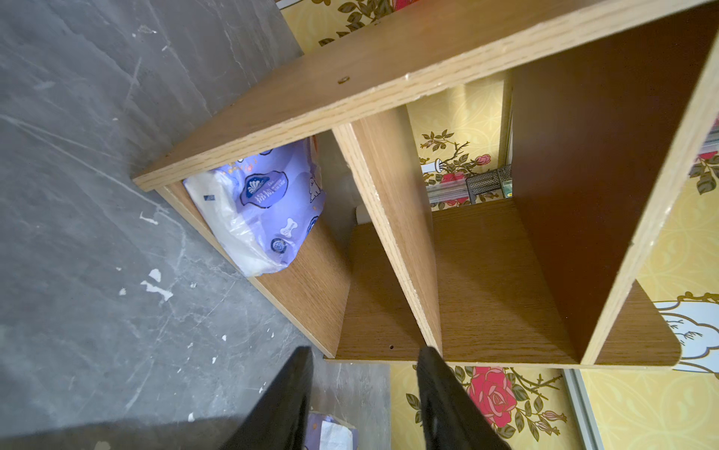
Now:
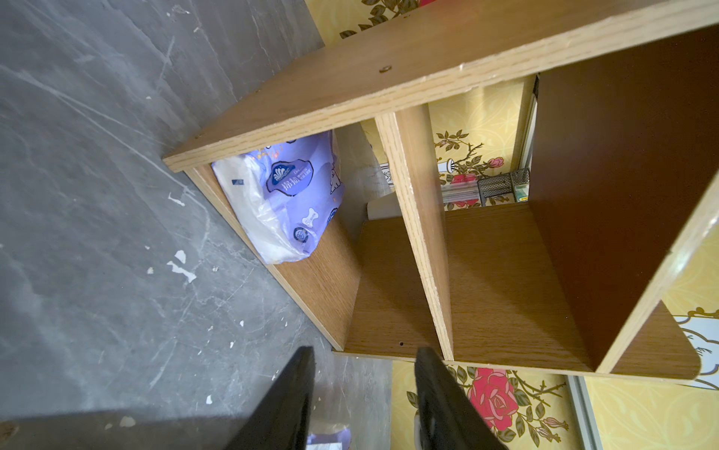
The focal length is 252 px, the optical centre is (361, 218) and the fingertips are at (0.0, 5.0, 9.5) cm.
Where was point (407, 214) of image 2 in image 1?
[376, 220]
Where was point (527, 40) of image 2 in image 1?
[467, 48]
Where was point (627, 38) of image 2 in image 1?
[558, 43]
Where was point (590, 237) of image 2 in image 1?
[566, 230]
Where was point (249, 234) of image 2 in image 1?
[226, 248]
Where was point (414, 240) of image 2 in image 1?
[387, 245]
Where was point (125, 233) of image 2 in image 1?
[94, 256]
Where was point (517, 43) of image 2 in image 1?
[458, 51]
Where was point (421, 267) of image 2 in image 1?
[397, 271]
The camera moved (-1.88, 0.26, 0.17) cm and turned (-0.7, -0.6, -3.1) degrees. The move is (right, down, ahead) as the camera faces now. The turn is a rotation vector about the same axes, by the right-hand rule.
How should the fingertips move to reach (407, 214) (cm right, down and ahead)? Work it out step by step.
Same point in image 1: (376, 220)
Lens distortion: small
Corrected for the turn = (376, 220) rotated by (0.7, 0.6, 3.1) degrees = (379, 218)
Shift in x = 379 - 407 = -28 px
Pixels from centre = 379 - 361 = 18 px
Depth = (focal length · move right - pixels from centre · move ahead) / shift = (252 · (-1.88) - 18 · 0.17) / (-28) = (-473.76 - 3.06) / (-28) = -476.82 / (-28) = 17.0 cm
Right of the camera = (x - centre x) · depth / focal length = (407 - 361) · 17.0 / 252 = 3.1 cm
Down from the camera = (y - centre y) · depth / focal length = (214 - 218) · 17.0 / 252 = -0.3 cm
From the fingertips = (right, down, depth) - fingertips = (3.1, -0.3, 17.0) - (0.0, 5.0, 9.5) = (3.1, -5.3, 7.5) cm
Would the fingertips close on that exact spot? no
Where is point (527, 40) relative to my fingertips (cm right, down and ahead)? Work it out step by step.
Same point in image 1: (467, 48)
Lens distortion: small
Corrected for the turn = (467, 48) rotated by (0.7, 0.6, 3.1) degrees = (480, 49)
Shift in x = 480 - 527 = -47 px
Pixels from centre = 480 - 361 = 119 px
Depth = (focal length · move right - pixels from centre · move ahead) / shift = (252 · (-1.88) - 119 · 0.17) / (-47) = (-473.76 - 20.23) / (-47) = -493.99 / (-47) = 10.5 cm
Right of the camera ≈ 6.9 cm
Down from the camera ≈ -7.0 cm
From the fingertips = (right, down, depth) - fingertips = (6.9, -7.0, 10.5) - (0.0, 5.0, 9.5) = (6.9, -12.0, 1.0) cm
Would the fingertips close on that exact spot? no
